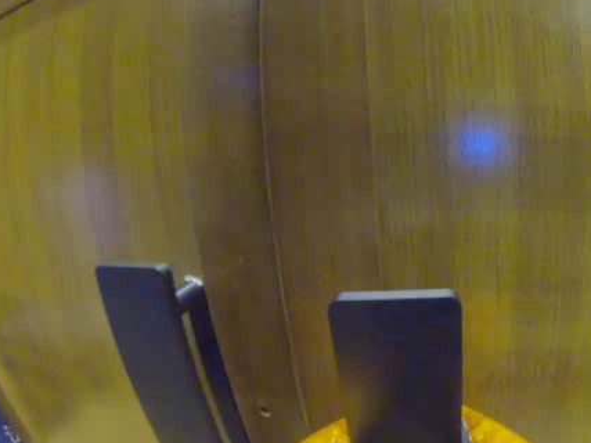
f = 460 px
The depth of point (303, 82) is 13.6 centimetres.
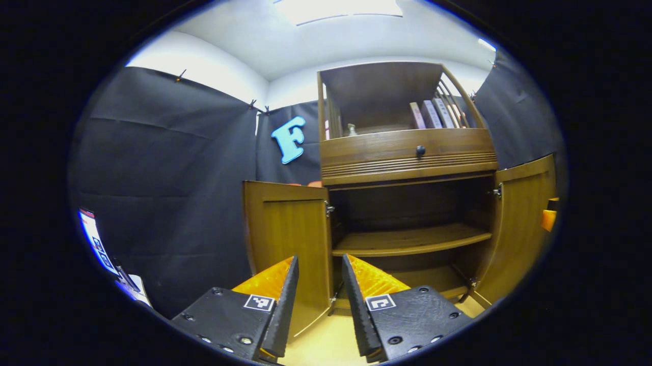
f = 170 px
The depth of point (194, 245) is 52.7 centimetres.
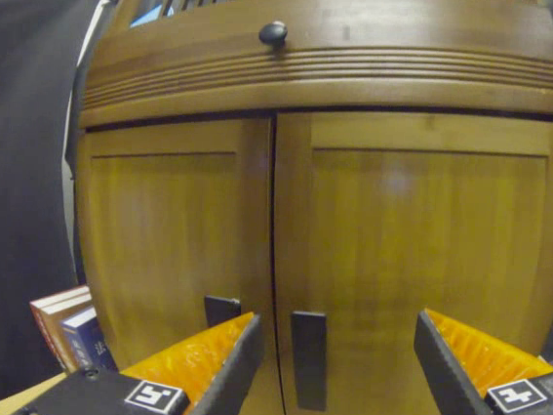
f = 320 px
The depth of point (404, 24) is 21.4 centimetres.
